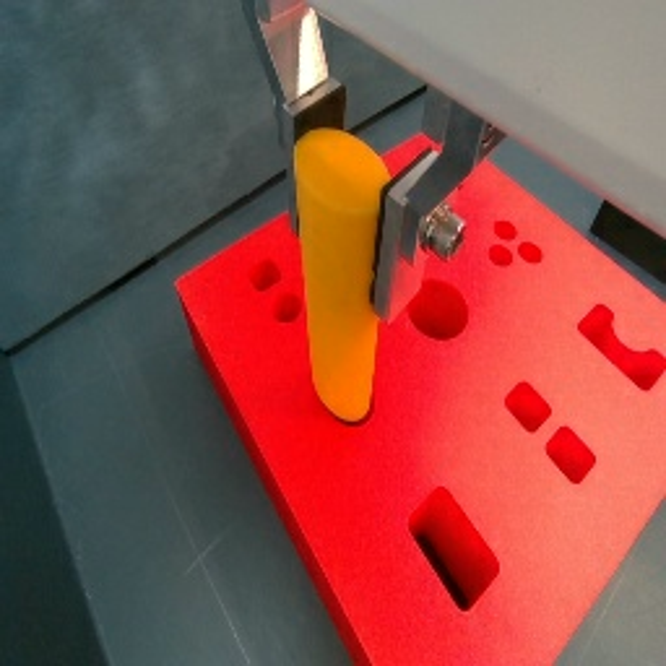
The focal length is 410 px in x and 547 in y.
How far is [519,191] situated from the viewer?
0.947ft

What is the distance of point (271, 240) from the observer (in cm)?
26.6

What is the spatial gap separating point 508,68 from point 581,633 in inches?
8.81

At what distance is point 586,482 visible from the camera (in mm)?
187

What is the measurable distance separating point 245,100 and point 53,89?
0.143m

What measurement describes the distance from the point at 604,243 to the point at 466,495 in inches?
10.04

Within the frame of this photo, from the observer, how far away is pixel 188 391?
0.885 ft

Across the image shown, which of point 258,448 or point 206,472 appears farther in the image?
point 206,472

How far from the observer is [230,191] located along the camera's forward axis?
0.351m

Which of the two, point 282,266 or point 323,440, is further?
point 282,266

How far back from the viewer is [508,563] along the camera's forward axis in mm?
171

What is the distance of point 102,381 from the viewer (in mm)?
274

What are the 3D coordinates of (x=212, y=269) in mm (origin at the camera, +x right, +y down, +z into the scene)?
(-71, -31, 254)

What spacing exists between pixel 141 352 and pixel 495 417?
230mm

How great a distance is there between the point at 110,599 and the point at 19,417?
0.364 feet

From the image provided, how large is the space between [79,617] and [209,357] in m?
0.115

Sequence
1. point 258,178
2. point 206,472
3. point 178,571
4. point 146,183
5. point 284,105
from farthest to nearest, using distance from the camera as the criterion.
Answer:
point 258,178, point 146,183, point 206,472, point 178,571, point 284,105

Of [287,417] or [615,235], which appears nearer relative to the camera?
[287,417]

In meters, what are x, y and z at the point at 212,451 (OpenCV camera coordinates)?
(-0.069, 0.053, 0.250)

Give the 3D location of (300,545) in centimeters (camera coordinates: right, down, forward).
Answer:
(-1.2, 7.8, 20.2)

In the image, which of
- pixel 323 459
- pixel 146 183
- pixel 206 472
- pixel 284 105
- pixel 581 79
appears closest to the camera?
pixel 581 79

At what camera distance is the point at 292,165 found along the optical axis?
13.6cm

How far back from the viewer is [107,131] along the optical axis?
11.97 inches
